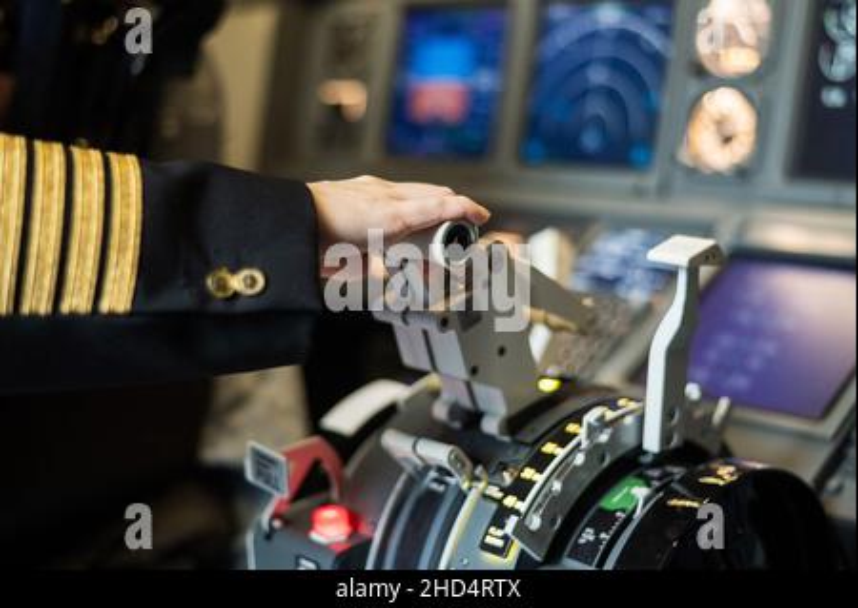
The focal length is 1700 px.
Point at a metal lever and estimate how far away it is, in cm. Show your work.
Position in the image: (675, 340)
Opposite edges: (656, 452), (693, 237)
Size in the image = sqrt((693 - 656)^2 + (452 - 237)^2) = 218 px
Real size ≈ 15.2 cm
Depth = focal length * real size / size in the image = 1700 * 15.2 / 218 = 118.5 cm
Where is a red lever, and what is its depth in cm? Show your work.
Position in the image: (306, 466)
Opposite edges: (275, 509), (332, 448)
Size in the image = sqrt((332 - 275)^2 + (509 - 448)^2) = 83 px
Real size ≈ 6.1 cm
Depth = focal length * real size / size in the image = 1700 * 6.1 / 83 = 124.9 cm
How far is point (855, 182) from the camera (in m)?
1.681
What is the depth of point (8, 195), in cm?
101.0
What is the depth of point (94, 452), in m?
1.769
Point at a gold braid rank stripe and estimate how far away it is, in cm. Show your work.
Position in the image: (44, 229)
Opposite edges: (37, 315), (52, 143)
Size in the image = sqrt((52 - 37)^2 + (315 - 143)^2) = 173 px
Real size ≈ 10.3 cm
Depth = focal length * real size / size in the image = 1700 * 10.3 / 173 = 101.2 cm
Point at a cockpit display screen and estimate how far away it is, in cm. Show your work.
Position in the image: (449, 82)
Opposite edges: (429, 157), (466, 6)
Size in the image = sqrt((466 - 429)^2 + (157 - 6)^2) = 155 px
Real size ≈ 18.8 cm
Depth = focal length * real size / size in the image = 1700 * 18.8 / 155 = 206.2 cm
